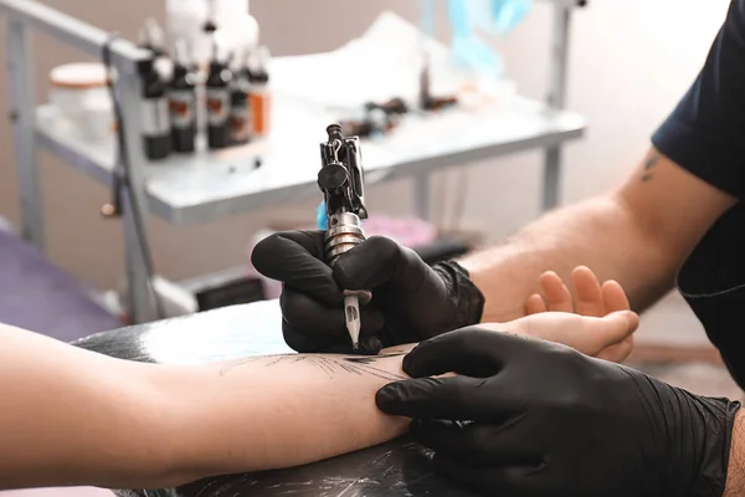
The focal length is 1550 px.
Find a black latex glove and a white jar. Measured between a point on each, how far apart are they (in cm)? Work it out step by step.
Black latex glove: pixel (363, 269), depth ~ 111.9 cm
White jar: pixel (83, 98), depth ~ 192.8 cm
Offset across the image ~ 40.5 cm
Depth offset = 192.8 - 111.9 = 80.9 cm
Distance = sqrt(offset across the image**2 + depth offset**2) = sqrt(40.5**2 + 80.9**2) = 90.5 cm
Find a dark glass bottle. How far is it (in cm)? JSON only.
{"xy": [183, 103], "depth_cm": 181.8}
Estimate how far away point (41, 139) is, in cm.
196.7
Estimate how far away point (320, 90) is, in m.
2.029
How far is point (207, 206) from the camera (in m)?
1.695
